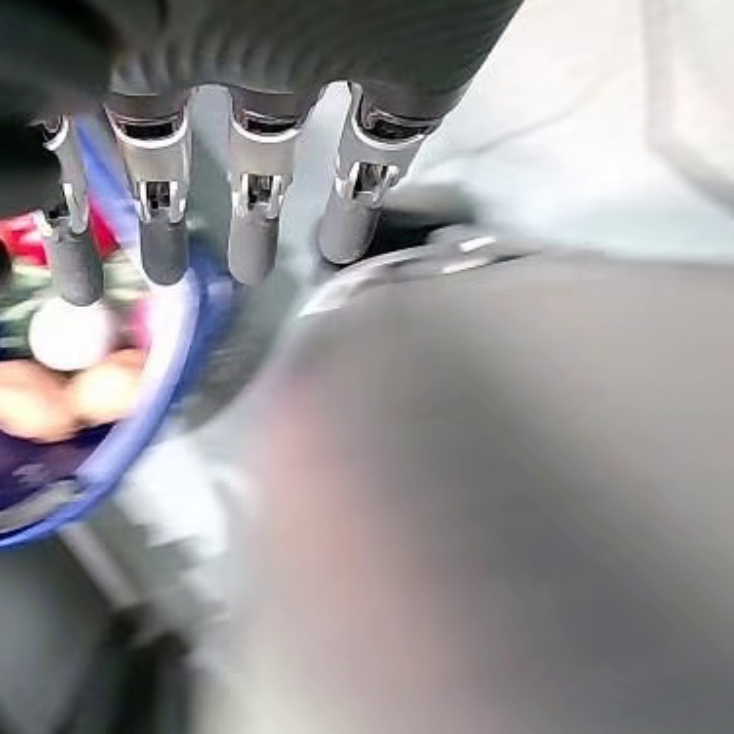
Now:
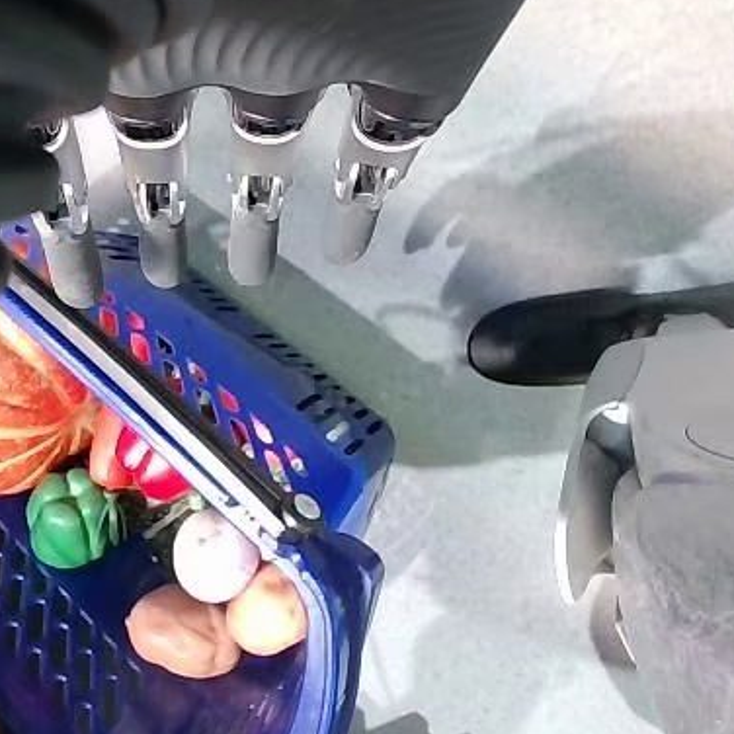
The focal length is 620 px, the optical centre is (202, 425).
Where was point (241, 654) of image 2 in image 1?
[80, 428]
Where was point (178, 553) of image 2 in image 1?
[44, 322]
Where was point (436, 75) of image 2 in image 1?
on the gripper
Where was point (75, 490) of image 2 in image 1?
out of view
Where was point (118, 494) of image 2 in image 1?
out of view
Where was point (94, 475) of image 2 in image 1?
out of view
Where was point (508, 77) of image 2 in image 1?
hidden
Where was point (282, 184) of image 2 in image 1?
on the gripper
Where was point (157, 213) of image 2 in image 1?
on the gripper
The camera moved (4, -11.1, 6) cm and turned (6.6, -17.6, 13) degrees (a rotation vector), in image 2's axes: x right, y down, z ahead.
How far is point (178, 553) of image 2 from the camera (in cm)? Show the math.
Same point in image 1: (44, 322)
Lens distortion: small
Corrected for the turn = (44, 322) rotated by (-6.6, 17.6, -13) degrees = (227, 412)
Shift in y = 412 - 553 = -141 px
Pixels from centre = 412 - 425 = -13 px
Depth = (focal length · move down - pixels from centre · move ahead) / shift = (620 · (-11.1) - (-13) · 6) / (-141) = (-6882 - (-78)) / (-141) = -6804 / (-141) = 48.3 cm
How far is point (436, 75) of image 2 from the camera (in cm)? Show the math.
Same point in image 1: it moves with the camera, so can't triangulate
Estimated depth ≈ 9.7 cm
